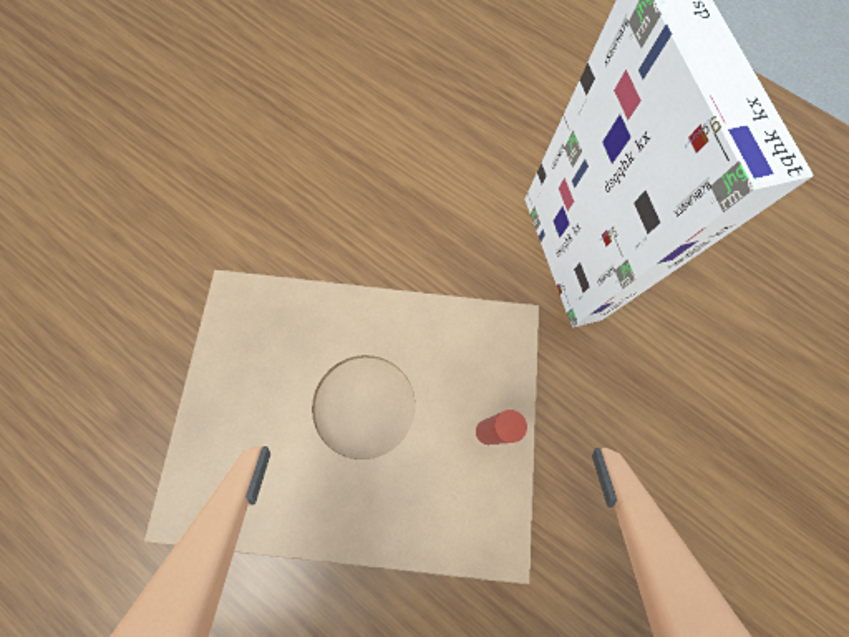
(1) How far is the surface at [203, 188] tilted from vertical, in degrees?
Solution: 90°
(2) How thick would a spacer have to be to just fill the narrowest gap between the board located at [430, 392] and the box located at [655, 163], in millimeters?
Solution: 16 mm
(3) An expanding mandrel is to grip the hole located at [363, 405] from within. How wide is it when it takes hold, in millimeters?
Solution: 48 mm
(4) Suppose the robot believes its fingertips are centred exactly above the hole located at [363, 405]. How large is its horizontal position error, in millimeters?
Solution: 34 mm
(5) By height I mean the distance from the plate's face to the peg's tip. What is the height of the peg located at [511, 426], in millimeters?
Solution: 50 mm
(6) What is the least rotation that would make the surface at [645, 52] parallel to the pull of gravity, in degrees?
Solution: 0°
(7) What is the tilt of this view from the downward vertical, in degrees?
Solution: 17°
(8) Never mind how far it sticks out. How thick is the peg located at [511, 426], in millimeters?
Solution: 12 mm
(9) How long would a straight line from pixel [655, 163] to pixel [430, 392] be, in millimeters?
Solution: 131 mm
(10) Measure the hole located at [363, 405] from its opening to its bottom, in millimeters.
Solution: 6 mm
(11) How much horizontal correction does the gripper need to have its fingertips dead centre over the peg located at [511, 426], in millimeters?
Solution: 32 mm
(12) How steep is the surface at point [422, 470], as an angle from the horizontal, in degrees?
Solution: 0°
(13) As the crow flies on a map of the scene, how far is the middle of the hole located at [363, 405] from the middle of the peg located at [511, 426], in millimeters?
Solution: 59 mm
